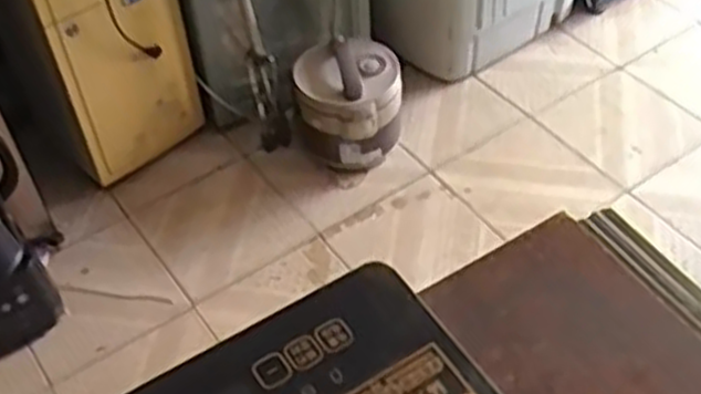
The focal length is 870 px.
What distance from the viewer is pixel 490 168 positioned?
1.857 meters

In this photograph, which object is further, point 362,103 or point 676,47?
point 676,47

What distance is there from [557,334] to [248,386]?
25.5 cm

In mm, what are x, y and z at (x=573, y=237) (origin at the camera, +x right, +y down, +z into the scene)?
(191, 35, 742)

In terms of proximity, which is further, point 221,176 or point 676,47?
point 676,47

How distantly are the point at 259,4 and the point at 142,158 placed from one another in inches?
15.61

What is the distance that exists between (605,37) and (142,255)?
1214 mm

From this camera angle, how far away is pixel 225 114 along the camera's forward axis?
1.809m

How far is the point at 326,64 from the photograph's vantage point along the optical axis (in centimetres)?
172.6

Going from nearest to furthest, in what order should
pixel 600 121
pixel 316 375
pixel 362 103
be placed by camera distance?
pixel 316 375 < pixel 362 103 < pixel 600 121

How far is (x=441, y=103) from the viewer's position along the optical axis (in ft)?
6.310

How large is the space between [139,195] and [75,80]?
29.2cm

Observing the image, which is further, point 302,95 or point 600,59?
point 600,59

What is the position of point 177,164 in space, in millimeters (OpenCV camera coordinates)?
(-355, -67, 1779)

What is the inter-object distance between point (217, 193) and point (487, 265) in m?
1.123

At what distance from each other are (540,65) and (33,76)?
3.705 ft

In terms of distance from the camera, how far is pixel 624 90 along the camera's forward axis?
200.9 cm

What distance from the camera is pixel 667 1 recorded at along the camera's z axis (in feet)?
7.254

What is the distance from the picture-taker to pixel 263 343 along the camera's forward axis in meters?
0.596

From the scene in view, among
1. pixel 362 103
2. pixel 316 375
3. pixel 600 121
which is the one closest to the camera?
pixel 316 375

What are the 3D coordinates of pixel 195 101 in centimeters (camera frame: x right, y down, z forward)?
(-31.7, -19.5, 177.1)

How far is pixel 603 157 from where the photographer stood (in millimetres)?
1903

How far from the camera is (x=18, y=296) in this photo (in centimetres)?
146.7
